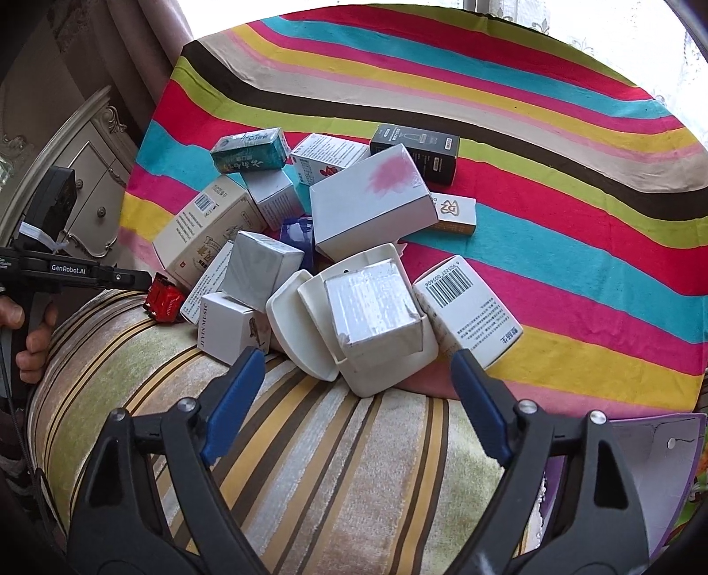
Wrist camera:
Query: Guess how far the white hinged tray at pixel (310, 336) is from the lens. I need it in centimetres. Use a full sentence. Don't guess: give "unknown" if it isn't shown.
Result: The range from the camera to the white hinged tray at pixel (310, 336) is 15.8 centimetres.
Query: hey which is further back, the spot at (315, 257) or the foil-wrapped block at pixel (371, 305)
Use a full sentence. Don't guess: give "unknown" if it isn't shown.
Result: Checking the spot at (315, 257) against the foil-wrapped block at pixel (371, 305), the farther from the camera turns out to be the spot at (315, 257).
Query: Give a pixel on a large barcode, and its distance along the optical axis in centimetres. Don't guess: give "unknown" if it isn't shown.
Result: (449, 286), 16.0 centimetres
